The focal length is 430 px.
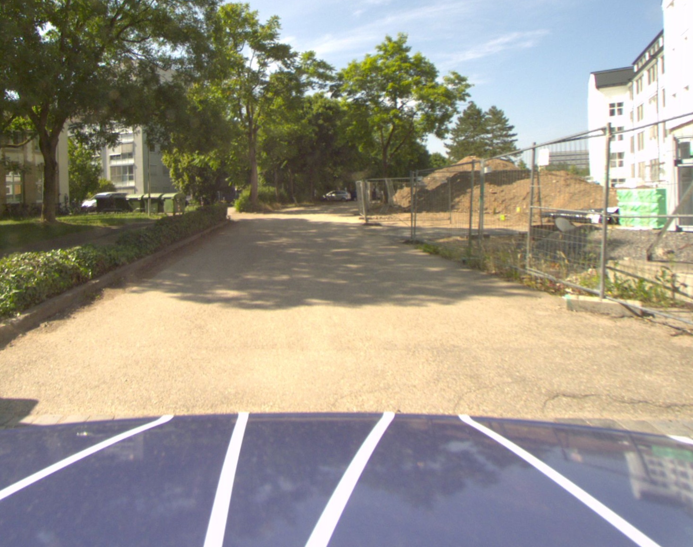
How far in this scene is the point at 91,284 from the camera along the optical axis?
5.77m

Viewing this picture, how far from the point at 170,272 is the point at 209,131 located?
7.90m

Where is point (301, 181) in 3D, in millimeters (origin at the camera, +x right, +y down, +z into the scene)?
(-5409, -10591, 49475)

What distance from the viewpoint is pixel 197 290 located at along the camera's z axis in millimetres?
6632

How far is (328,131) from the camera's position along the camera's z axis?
38213 millimetres

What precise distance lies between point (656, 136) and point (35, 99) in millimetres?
9762

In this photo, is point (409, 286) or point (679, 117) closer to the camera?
point (409, 286)

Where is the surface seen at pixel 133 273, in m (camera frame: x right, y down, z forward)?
(-3.78, 0.07, 7.11)

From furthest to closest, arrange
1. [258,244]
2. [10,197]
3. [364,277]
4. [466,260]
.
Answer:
[10,197] > [258,244] > [466,260] > [364,277]

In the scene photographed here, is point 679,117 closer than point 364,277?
No

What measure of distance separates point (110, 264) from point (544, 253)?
29.9 ft

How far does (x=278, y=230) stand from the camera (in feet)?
56.1

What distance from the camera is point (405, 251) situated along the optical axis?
38.1 feet

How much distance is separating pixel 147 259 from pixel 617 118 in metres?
85.9

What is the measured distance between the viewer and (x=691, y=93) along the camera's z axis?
37.3m

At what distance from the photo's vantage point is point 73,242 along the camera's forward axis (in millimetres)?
10946

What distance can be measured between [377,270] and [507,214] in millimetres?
17832

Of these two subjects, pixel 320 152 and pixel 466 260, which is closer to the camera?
pixel 466 260

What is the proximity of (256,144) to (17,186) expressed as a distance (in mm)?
16710

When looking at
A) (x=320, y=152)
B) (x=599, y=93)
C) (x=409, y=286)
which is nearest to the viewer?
(x=409, y=286)

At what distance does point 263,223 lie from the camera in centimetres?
1966

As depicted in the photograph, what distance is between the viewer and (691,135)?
427cm

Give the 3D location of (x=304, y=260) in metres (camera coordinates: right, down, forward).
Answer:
(-0.99, -0.29, 9.65)
